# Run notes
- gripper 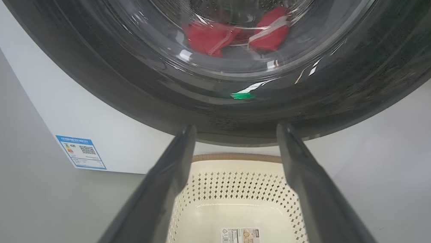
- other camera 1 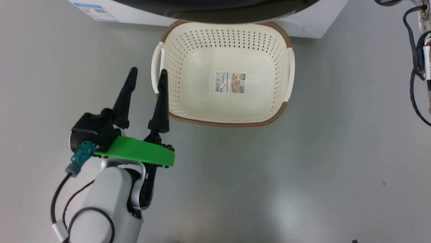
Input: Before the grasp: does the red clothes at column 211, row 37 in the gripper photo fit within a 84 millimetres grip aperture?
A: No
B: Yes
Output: B
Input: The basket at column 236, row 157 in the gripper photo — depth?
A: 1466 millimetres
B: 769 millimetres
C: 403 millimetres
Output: C
